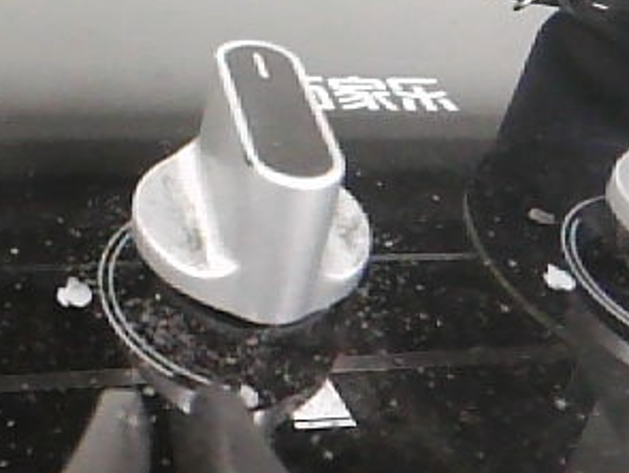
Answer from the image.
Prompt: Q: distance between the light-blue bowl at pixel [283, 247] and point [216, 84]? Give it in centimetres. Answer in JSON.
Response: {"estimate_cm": null}

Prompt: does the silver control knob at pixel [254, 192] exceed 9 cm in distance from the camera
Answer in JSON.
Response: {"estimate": true}

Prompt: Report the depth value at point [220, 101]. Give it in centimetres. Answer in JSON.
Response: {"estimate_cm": 18.0}

